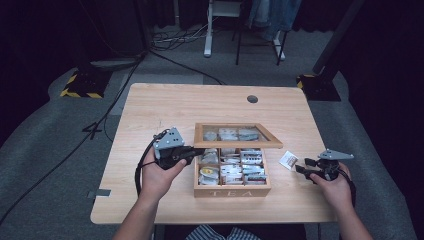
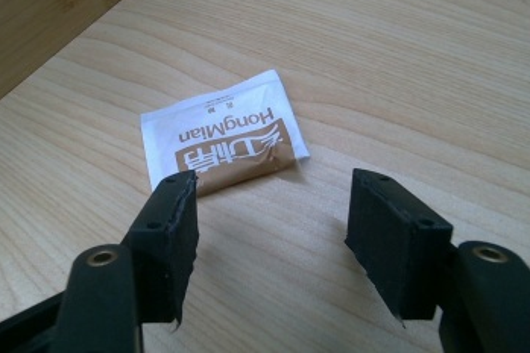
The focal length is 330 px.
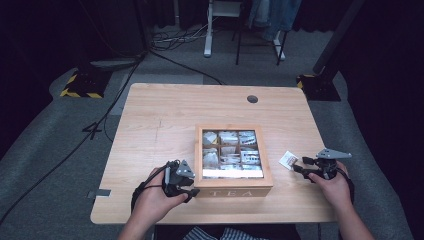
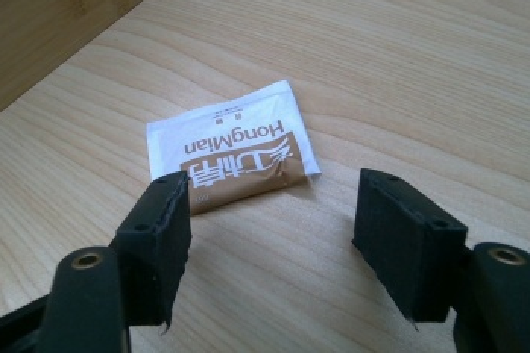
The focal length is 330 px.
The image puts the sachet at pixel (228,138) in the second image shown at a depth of 0.13 m.
